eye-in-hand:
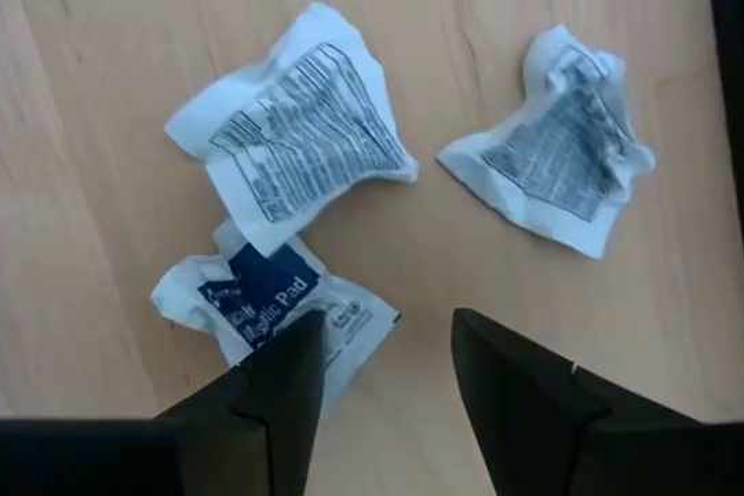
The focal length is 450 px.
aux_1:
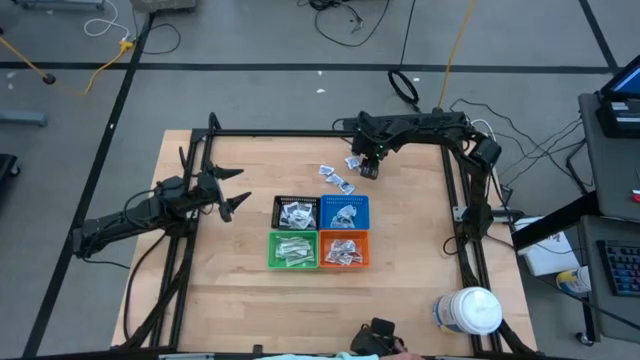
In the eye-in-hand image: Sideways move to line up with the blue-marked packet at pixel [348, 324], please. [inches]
Something like 0.3 in left.
